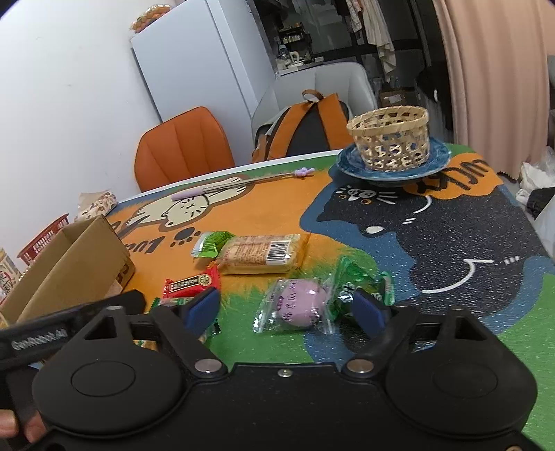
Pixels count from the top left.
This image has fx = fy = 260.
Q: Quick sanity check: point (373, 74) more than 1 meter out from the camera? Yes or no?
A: Yes.
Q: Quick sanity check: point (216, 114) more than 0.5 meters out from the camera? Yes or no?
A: Yes.
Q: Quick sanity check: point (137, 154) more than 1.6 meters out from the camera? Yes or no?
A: No.
